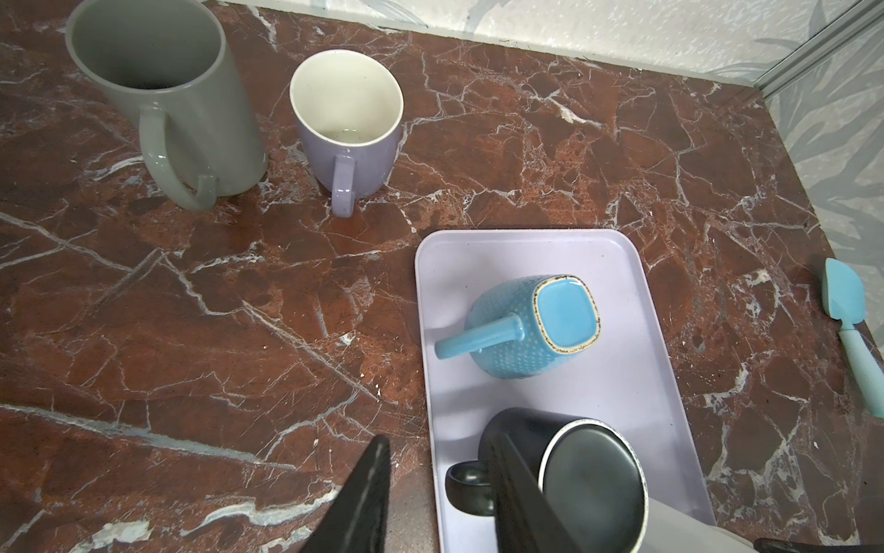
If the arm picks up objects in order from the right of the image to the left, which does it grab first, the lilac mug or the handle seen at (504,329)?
the handle

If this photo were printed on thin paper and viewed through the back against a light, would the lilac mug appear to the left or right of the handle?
right

